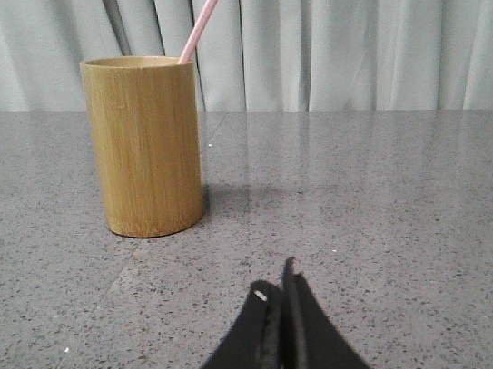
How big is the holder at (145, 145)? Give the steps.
Actual size: about 14.9 cm
Opposite edges: (136, 56), (151, 236)
Size in pixels = sqrt((151 - 136)^2 + (236 - 56)^2) = 181 px
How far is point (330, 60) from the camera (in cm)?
72.5
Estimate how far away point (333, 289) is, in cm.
28.3
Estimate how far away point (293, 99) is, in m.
0.761
